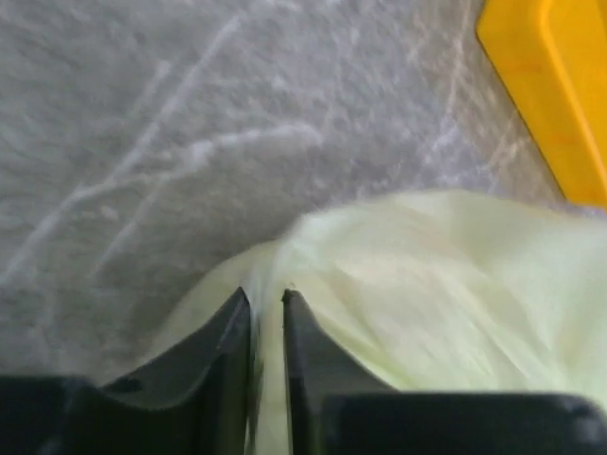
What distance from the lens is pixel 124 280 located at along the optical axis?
0.228 m

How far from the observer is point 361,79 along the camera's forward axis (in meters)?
0.327

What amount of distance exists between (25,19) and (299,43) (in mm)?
149

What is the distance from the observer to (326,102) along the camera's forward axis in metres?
0.308

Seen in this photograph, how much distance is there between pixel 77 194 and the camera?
20.8 cm

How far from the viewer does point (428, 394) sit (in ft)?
0.110

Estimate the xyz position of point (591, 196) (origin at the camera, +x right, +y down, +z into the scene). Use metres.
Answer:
(0.349, -0.037, 0.589)

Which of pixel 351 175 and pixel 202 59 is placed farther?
pixel 351 175

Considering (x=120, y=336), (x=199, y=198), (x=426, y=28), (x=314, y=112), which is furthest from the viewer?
(x=426, y=28)

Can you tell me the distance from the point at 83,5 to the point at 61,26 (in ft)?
0.045

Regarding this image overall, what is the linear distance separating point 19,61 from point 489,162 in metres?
0.411

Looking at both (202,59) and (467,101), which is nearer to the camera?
(202,59)

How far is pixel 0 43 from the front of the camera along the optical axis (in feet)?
0.594

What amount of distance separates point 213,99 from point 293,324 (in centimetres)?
17.1

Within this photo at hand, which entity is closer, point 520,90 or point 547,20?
point 547,20

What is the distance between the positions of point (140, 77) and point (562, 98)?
37.7cm

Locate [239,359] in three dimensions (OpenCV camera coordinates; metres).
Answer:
(-0.015, 0.030, 0.108)

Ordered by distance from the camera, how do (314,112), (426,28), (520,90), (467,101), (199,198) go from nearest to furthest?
1. (199,198)
2. (314,112)
3. (426,28)
4. (467,101)
5. (520,90)

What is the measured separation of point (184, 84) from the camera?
0.778 ft

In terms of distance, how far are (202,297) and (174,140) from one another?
0.273 ft

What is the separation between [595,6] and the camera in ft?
1.987

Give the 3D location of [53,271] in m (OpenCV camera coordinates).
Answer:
(-0.109, 0.019, 0.205)

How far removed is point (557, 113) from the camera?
1.521 feet
